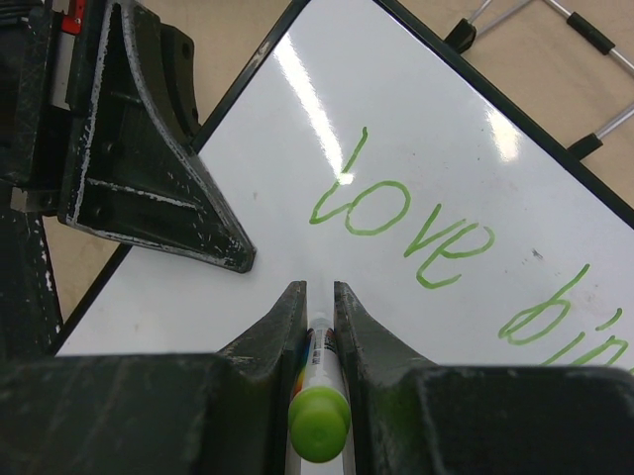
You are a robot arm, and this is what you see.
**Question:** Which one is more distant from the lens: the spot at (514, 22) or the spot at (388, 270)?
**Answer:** spot at (514, 22)

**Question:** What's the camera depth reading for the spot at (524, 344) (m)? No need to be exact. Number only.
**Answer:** 0.19

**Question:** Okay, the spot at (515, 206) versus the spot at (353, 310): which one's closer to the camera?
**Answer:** spot at (353, 310)

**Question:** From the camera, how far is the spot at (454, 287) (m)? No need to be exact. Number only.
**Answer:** 0.19

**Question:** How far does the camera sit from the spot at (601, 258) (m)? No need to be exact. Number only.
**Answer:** 0.18

